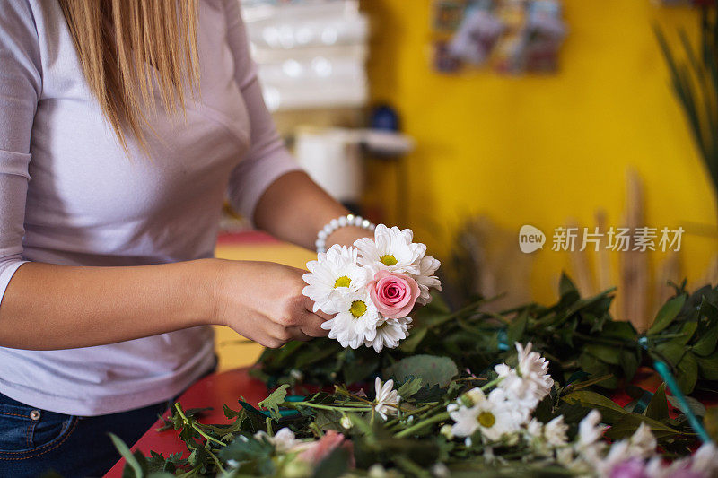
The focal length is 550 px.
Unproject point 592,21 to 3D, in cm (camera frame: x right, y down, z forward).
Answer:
(101, -94, 239)

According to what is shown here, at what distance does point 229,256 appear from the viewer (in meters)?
2.08

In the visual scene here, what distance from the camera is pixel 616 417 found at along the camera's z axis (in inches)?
21.8

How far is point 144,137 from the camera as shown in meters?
0.72

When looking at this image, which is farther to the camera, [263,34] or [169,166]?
[263,34]

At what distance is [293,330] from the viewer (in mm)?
610

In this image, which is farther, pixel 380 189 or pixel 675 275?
pixel 380 189

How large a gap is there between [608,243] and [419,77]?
1954 mm

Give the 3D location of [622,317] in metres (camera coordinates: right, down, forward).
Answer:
(1.05, 0.32, 2.21)

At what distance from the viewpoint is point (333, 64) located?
2.50m

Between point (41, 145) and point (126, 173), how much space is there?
100 mm

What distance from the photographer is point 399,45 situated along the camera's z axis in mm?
2615

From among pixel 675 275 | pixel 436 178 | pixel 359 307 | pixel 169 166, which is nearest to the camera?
pixel 359 307

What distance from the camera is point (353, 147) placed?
236 centimetres

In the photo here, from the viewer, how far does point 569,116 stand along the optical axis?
8.13ft

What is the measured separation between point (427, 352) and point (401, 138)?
189cm

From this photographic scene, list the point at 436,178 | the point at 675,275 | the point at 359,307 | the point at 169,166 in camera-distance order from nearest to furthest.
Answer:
the point at 359,307 → the point at 169,166 → the point at 675,275 → the point at 436,178

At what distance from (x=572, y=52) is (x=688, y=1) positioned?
46 cm

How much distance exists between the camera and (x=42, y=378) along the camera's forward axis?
750 millimetres

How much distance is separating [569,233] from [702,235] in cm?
161

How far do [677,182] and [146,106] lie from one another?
2324mm

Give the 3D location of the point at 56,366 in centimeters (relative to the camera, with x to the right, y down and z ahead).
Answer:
(-42, 18, 76)

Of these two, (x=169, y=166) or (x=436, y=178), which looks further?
(x=436, y=178)
